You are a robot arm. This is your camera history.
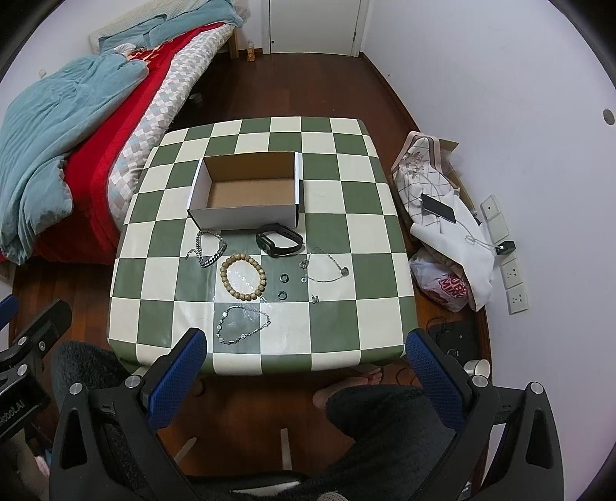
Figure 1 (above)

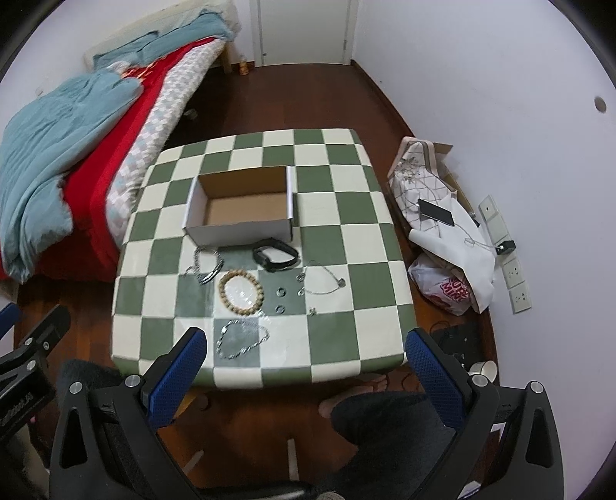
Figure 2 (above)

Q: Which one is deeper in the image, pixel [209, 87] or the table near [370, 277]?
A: Pixel [209, 87].
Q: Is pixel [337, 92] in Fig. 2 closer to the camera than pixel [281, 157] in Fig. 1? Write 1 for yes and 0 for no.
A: 0
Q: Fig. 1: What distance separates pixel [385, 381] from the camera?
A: 75.8 centimetres.
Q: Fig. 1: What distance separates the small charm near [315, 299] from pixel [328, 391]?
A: 43.5 centimetres.
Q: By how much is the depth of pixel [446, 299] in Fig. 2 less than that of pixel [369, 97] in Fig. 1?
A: 64.2 centimetres.
